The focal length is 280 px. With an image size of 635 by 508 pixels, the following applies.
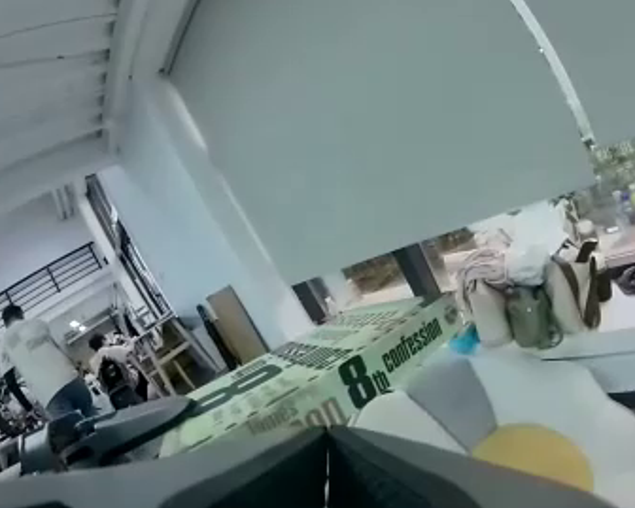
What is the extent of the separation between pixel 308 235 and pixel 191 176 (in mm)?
888

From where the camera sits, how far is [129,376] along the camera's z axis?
2.88 meters

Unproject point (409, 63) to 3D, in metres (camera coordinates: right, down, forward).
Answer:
(0.308, -0.674, 0.887)

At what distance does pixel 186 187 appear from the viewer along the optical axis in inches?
72.80

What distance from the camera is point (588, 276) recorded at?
0.60 m

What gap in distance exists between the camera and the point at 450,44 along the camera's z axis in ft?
2.54

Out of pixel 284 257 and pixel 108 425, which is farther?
pixel 284 257

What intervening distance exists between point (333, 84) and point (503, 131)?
2.233ft

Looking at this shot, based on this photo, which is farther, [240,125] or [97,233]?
[97,233]

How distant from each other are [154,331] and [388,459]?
3.30m

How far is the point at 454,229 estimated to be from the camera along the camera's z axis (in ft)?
3.36

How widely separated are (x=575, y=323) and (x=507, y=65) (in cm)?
80.7

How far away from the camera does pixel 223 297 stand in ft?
7.14

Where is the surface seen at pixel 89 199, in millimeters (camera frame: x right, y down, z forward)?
(-4733, -1257, 5118)

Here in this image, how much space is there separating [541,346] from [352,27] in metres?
1.30

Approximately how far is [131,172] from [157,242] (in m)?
0.72

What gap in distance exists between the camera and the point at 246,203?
1.81 metres

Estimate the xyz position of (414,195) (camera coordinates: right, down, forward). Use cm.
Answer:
(37.8, -23.6, 108.0)

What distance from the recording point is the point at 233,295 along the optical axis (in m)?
2.05

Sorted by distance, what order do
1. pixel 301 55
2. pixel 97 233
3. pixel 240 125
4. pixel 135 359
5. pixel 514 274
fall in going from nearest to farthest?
pixel 514 274, pixel 301 55, pixel 240 125, pixel 135 359, pixel 97 233

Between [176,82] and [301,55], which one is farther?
[176,82]

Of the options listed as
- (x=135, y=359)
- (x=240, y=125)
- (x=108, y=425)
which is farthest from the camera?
(x=135, y=359)

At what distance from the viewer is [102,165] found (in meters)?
2.39
